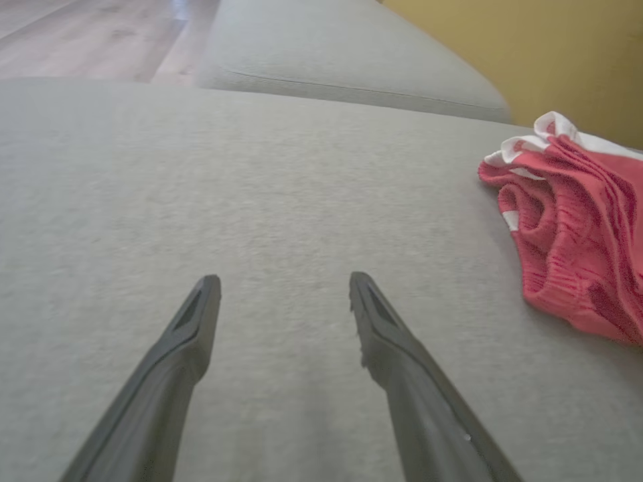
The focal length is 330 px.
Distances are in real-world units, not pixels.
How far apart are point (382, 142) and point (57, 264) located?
9.59 inches

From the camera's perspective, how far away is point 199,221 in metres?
0.174

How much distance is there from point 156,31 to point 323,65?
1.659 meters

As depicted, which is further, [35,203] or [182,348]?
[35,203]

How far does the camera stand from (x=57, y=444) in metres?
0.095

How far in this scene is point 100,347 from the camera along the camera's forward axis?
0.388ft

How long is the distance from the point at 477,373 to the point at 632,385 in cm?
8.2

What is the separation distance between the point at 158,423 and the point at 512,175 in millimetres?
242

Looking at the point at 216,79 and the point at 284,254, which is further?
the point at 216,79

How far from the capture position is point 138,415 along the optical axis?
0.185 ft

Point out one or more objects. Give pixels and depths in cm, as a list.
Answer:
- garment (604,235): 16.2 cm

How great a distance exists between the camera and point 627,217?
16.3 centimetres

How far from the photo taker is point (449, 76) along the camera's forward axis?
0.600 metres

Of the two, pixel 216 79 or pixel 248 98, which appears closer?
pixel 248 98

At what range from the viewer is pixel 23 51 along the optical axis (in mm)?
1188

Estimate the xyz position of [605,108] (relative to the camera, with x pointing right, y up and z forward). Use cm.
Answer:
(45.2, 21.2, 56.2)

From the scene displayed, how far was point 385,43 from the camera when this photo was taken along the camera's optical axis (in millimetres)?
628

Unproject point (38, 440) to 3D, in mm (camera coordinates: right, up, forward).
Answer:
(-95, -67, 94)
